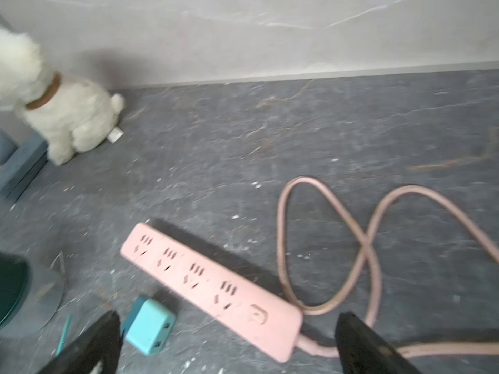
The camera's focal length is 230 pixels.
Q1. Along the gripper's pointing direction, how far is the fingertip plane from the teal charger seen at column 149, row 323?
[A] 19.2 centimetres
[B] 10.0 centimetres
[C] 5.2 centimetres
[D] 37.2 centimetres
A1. B

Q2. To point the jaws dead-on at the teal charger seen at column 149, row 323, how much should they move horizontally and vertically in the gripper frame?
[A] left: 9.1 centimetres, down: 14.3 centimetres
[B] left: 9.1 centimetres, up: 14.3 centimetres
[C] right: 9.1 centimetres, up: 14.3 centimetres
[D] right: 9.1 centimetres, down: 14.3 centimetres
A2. A

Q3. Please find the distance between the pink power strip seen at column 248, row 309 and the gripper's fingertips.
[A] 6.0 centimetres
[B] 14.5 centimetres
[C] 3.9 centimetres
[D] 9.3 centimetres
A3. B

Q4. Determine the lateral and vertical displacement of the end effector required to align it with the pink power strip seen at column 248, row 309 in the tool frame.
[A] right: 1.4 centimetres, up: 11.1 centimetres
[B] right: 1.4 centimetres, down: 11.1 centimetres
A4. B

